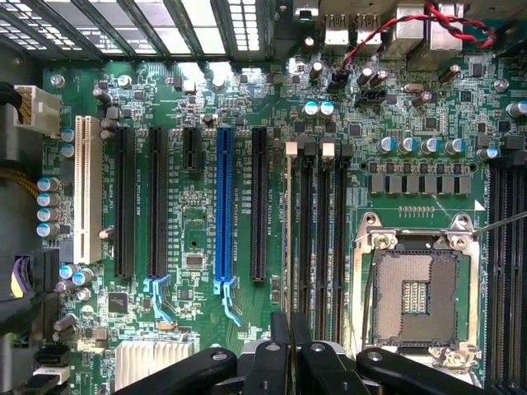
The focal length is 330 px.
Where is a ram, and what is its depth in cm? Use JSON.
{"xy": [288, 239], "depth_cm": 19.4}
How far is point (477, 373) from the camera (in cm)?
19.6
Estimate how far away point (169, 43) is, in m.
0.18
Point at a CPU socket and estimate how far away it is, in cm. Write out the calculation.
Position in the image: (416, 300)
Edges: (413, 346), (415, 250)
Size in pixels = √((415 - 413)² + (346 - 250)²) = 96 px
Real size ≈ 5.8 cm
Distance from the camera = focal length · real size / size in pixels = 330 · 5.8 / 96 = 19.9 cm
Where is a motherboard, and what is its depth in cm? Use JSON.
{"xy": [190, 246], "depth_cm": 20.0}
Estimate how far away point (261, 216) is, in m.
0.20
